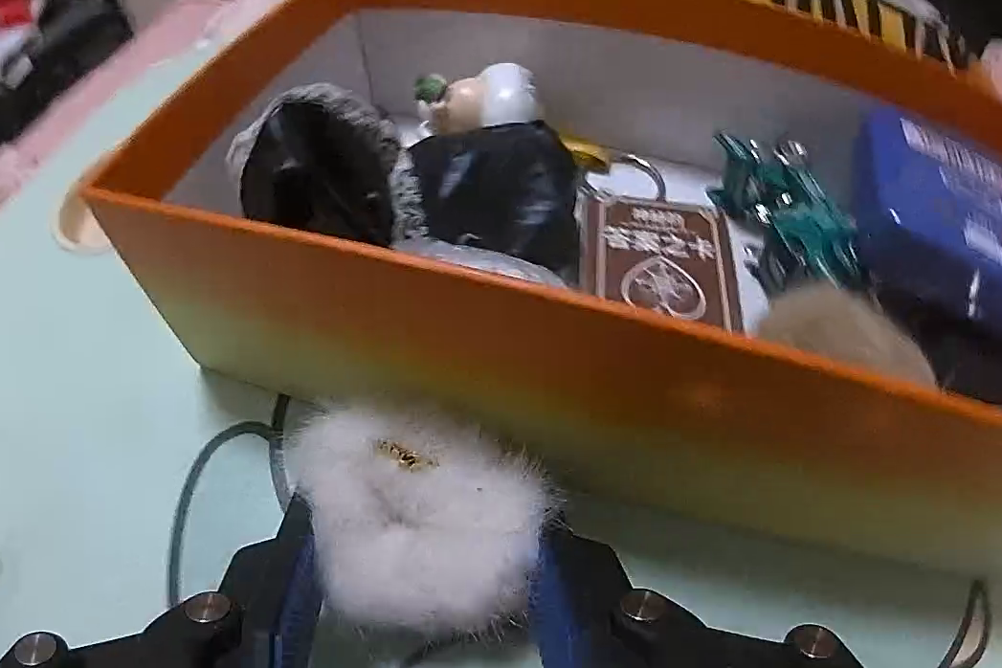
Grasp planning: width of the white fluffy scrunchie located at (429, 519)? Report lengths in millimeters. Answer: 43 mm
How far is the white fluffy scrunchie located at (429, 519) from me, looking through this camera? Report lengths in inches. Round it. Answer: 4 in
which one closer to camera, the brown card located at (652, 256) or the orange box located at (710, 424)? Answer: The orange box
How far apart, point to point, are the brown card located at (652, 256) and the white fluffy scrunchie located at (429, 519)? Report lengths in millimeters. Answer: 81 mm
